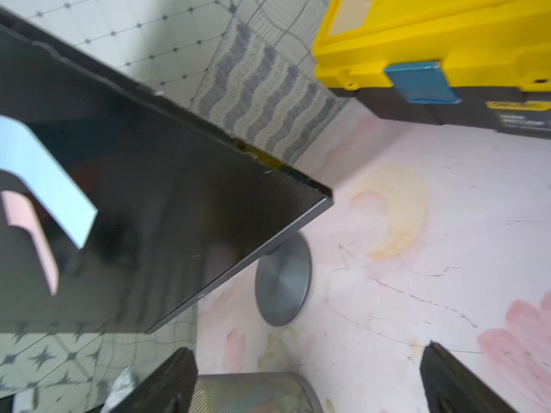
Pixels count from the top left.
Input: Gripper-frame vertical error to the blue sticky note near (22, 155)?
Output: up by 4.8cm
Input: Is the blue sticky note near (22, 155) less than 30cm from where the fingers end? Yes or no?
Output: yes
